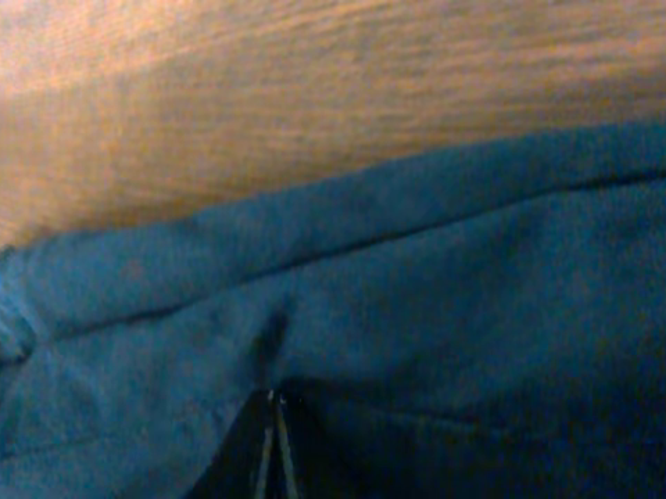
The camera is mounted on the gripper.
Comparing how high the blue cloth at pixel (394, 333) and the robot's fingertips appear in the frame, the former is higher.
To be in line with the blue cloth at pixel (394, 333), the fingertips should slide 22 mm to the right.
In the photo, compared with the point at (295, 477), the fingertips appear higher.
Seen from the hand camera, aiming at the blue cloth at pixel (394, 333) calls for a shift up.
